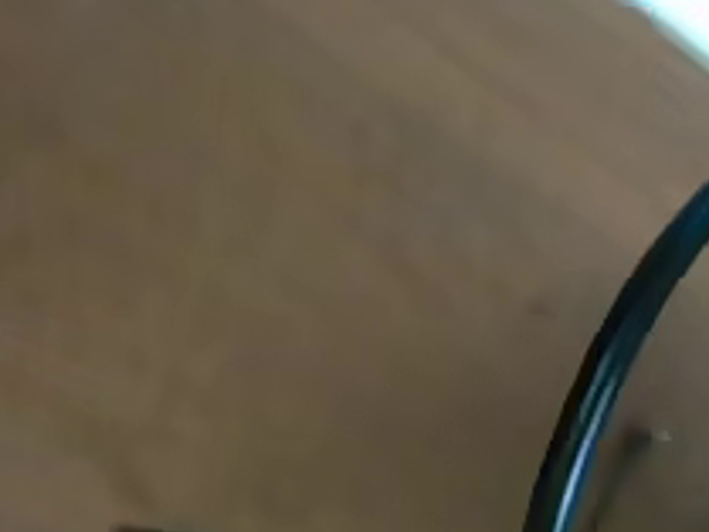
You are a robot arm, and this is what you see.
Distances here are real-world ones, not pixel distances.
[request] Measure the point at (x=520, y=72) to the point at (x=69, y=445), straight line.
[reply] Approx. 10.9 inches
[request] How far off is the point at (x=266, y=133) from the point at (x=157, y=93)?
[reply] Approx. 1.7 inches
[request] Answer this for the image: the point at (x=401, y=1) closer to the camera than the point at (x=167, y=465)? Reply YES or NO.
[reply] NO
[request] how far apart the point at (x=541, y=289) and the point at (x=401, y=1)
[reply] Approx. 5.8 inches
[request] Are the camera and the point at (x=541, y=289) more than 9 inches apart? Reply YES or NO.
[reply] YES
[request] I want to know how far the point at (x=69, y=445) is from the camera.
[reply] Approx. 15.1 inches
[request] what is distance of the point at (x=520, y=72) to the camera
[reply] Approx. 21.0 inches
